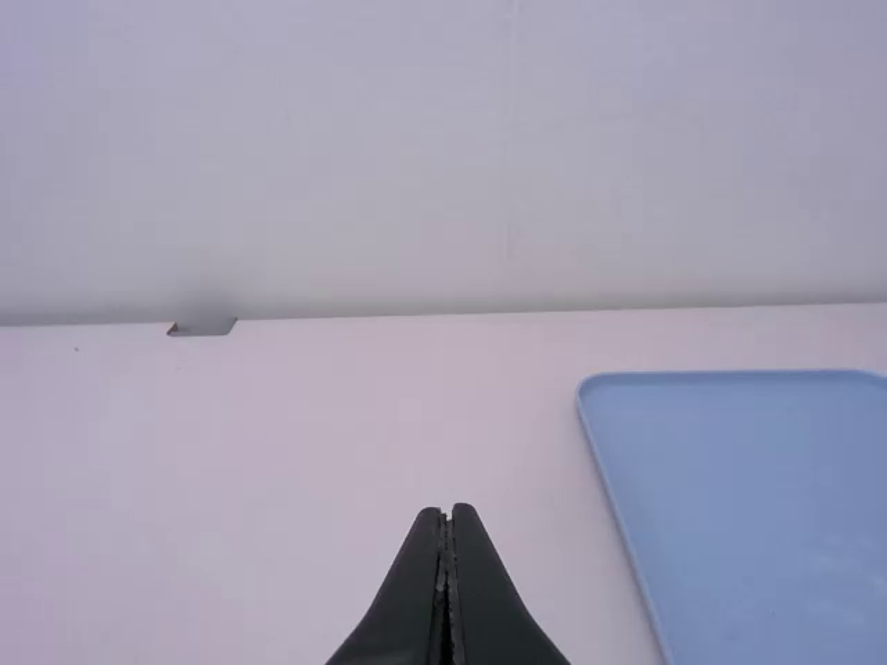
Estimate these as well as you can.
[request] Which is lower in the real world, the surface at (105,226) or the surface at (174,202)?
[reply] The surface at (105,226) is lower.
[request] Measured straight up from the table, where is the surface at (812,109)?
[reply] It's 19.6 centimeters up.
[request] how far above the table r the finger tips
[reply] The tips are 19.6 centimeters up.
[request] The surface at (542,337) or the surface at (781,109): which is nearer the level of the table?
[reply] The surface at (542,337) is lower.
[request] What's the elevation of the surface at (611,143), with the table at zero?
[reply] It's 16.7 centimeters up.
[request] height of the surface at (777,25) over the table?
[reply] It's 26.5 centimeters up.
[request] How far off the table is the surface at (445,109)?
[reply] Its height is 20.0 centimeters.
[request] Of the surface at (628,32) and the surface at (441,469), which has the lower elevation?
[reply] It's the surface at (441,469).
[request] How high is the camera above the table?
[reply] It's 27.5 centimeters up.
